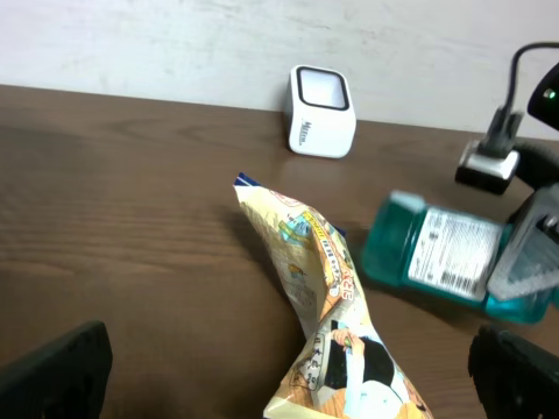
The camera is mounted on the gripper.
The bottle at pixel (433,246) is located 22 centimeters from the end effector's fingertips.
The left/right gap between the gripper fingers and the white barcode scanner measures 4 centimeters to the right.
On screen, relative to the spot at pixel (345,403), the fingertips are higher.
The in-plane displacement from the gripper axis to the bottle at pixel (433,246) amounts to 11 centimeters to the right and 8 centimeters down.
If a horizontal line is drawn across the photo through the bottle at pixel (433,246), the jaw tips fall below it.
